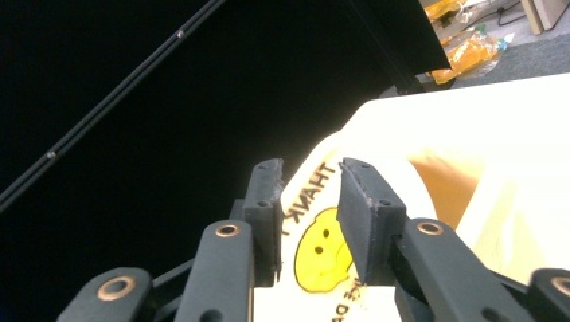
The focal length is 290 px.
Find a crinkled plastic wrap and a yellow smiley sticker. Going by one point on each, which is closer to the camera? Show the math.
Crinkled plastic wrap: pixel (473, 50), depth ≈ 159.6 cm
Yellow smiley sticker: pixel (323, 258), depth ≈ 27.0 cm
Depths: 27.0 < 159.6
Closer to the camera: yellow smiley sticker
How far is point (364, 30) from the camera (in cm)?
142.9
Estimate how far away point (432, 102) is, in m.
0.455
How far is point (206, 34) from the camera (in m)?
1.177
